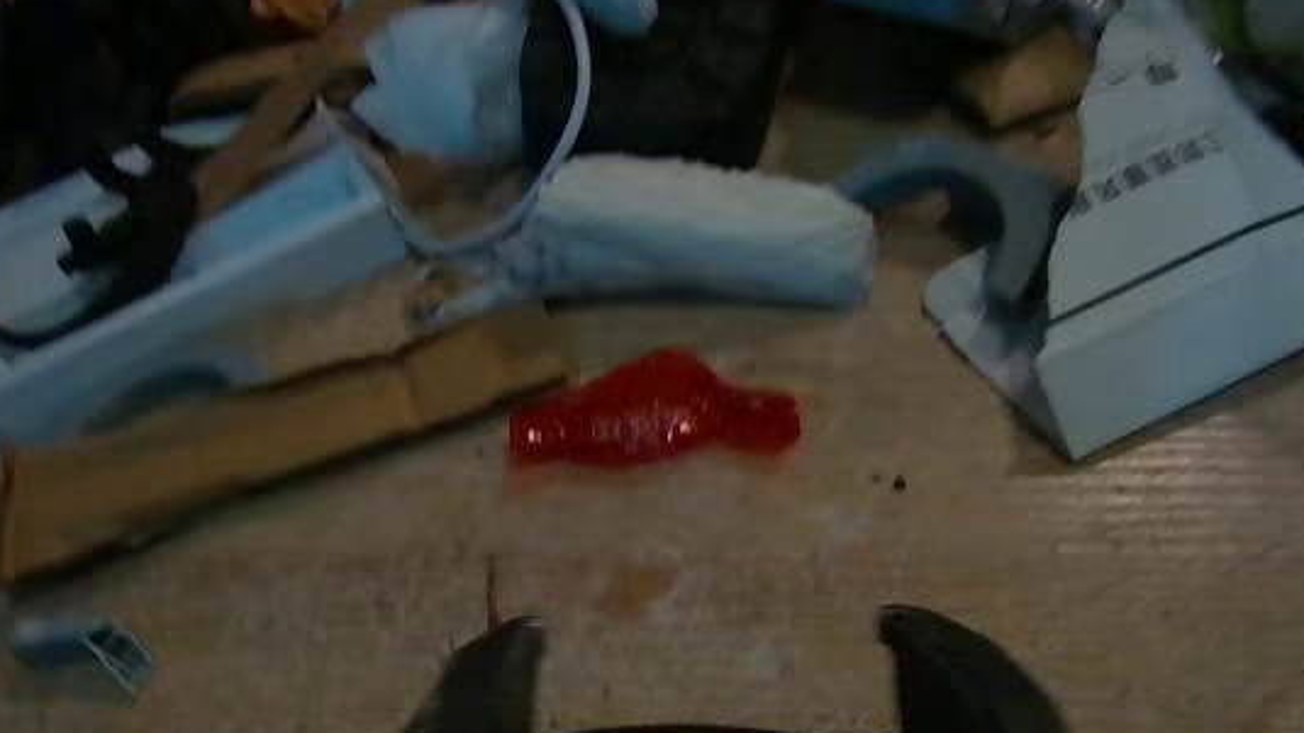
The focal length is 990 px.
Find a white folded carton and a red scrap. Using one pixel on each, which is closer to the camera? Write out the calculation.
White folded carton: at (1185, 269), depth ≈ 18.2 cm
Red scrap: at (654, 410), depth ≈ 20.8 cm
Depths: 18.2 < 20.8
Closer to the camera: white folded carton
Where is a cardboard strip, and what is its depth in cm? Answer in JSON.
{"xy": [225, 444], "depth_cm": 22.2}
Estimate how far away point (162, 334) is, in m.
0.254
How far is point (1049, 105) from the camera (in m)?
0.249
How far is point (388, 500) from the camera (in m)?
0.212
